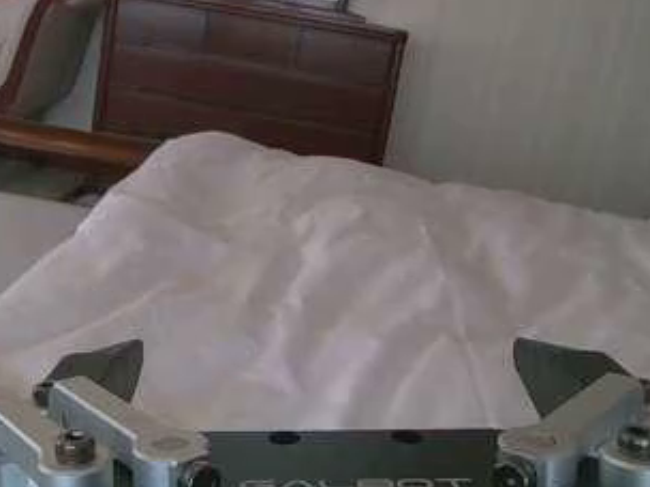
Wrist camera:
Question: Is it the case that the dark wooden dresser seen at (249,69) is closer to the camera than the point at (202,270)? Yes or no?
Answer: no

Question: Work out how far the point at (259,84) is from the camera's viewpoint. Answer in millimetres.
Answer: 3161 millimetres

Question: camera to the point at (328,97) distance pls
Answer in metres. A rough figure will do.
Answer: 3.17 metres

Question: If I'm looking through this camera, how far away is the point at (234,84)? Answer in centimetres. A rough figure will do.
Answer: 316 centimetres

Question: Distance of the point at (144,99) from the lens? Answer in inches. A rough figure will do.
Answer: 125 inches

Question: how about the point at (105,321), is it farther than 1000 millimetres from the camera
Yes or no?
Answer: no

